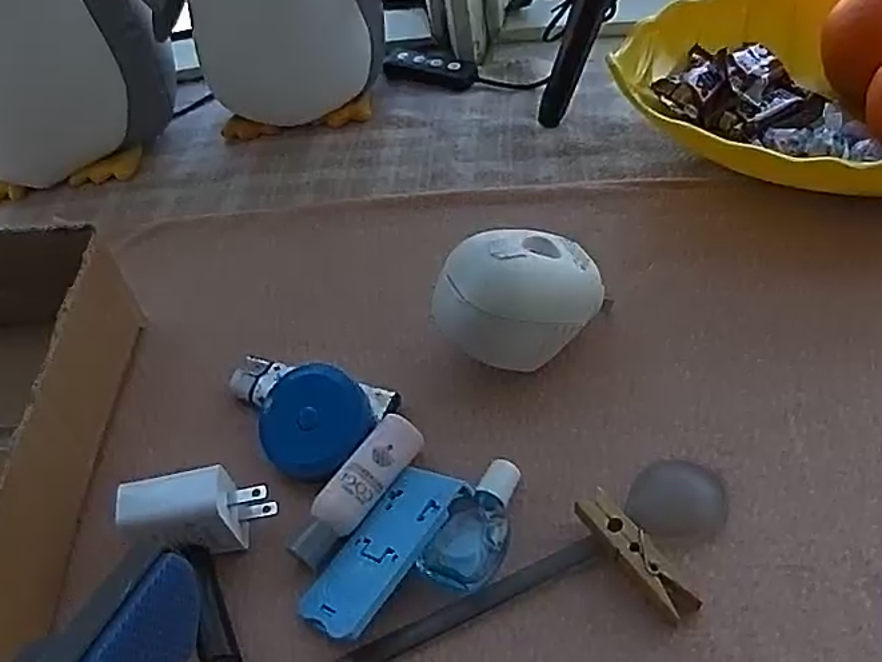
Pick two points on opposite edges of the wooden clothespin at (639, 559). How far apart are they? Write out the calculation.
Real size ≈ 5.7 cm
Opposite edges: (587, 500), (689, 615)
Size in pixels = sqrt((689 - 587)^2 + (615 - 500)^2) = 154 px
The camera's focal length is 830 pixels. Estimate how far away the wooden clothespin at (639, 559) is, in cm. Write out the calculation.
Depth = focal length * real size / size in pixels = 830 * 5.7 / 154 = 30.7 cm
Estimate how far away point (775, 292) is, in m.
0.39
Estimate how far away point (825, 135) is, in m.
0.41
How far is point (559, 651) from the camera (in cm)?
27.4
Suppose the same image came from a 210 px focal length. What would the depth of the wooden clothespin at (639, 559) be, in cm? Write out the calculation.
Depth = focal length * real size / size in pixels = 210 * 5.7 / 154 = 7.8 cm
